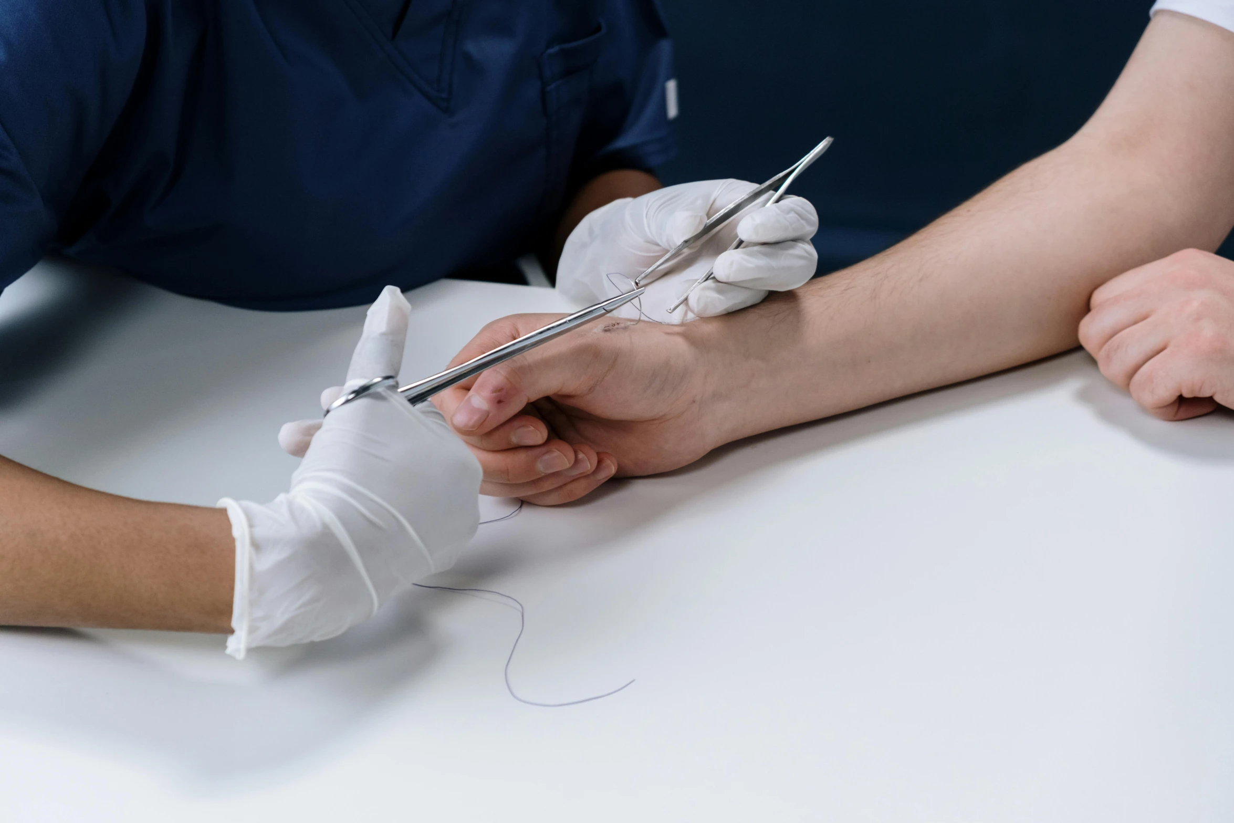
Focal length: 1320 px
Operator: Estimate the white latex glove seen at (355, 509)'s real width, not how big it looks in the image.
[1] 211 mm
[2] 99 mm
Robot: [2] 99 mm
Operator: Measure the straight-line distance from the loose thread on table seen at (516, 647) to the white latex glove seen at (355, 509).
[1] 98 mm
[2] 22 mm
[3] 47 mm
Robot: [1] 98 mm
